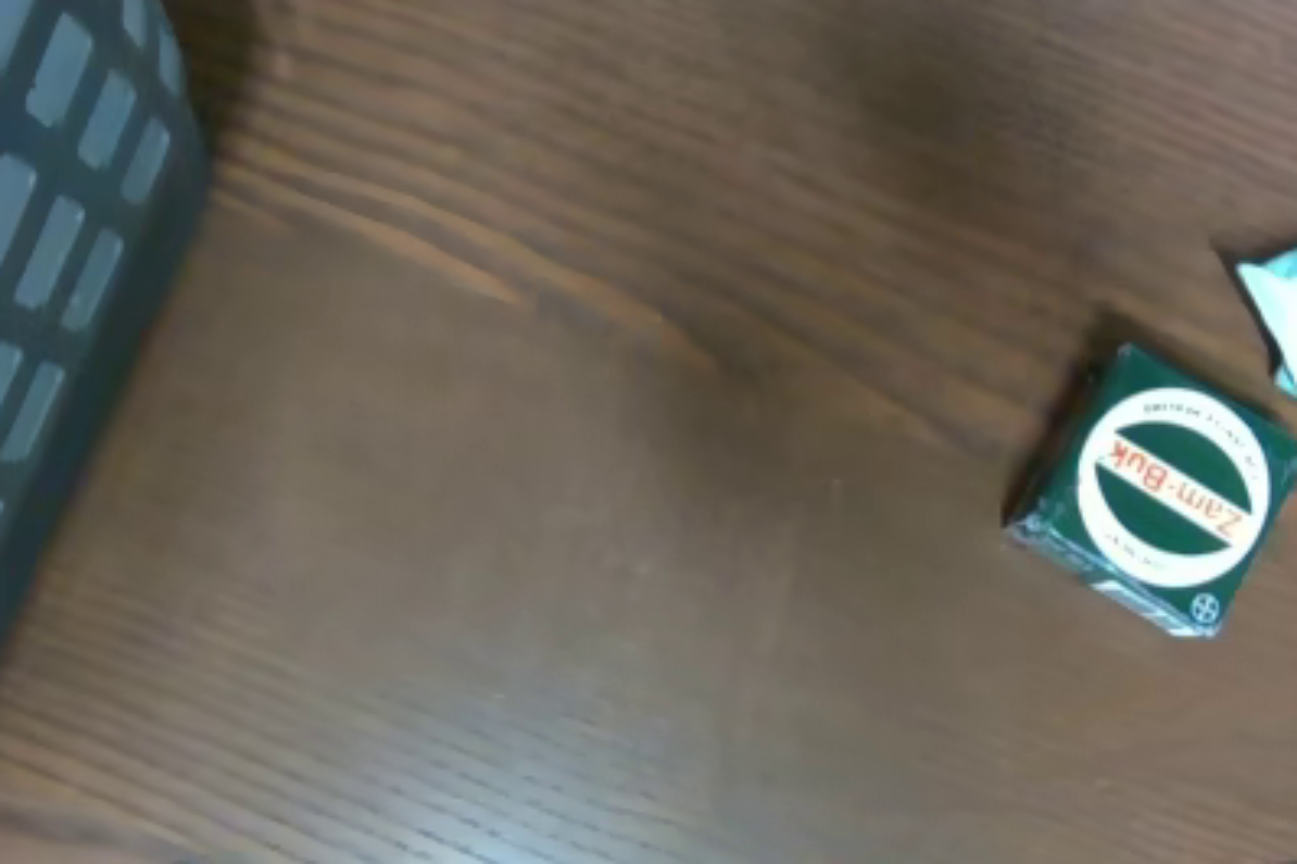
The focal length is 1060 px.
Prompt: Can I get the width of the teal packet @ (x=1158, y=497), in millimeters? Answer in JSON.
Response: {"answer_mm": 62}

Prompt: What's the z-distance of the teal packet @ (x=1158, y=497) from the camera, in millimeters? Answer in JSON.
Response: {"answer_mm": 296}

